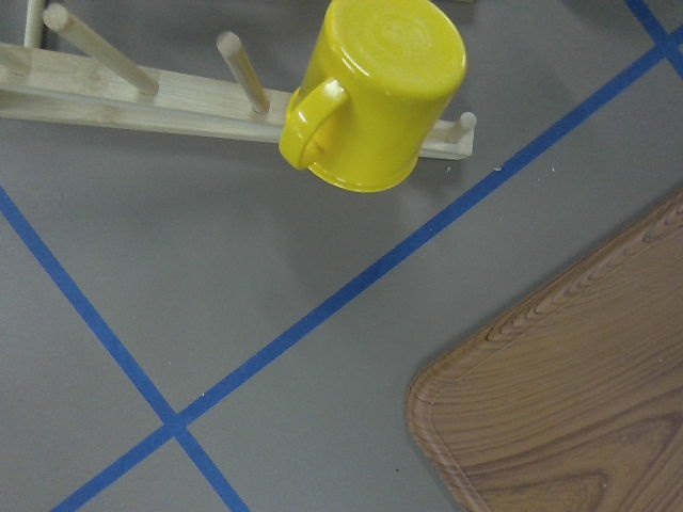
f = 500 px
[request] what is distance of the yellow cup near (374,91) to the camera
[reply] Roughly 0.202 metres.
[request] What's the z-distance of pixel (600,353) from the camera?
[reply] Its depth is about 0.306 metres.
[request] In three-dimensional space, how far apart are the yellow cup near (374,91) and pixel (600,353)?
[reply] Best guess: 0.220 metres.
[request] Work out how far pixel (167,221) is from pixel (653,353).
[reply] 0.316 metres
[request] In terms of depth, which comes first from the camera: pixel (393,122) or pixel (459,297)?
[reply] Going with pixel (393,122).
[request] In this picture, how far from the camera is pixel (63,280)?
[reply] I'd estimate 0.314 metres.
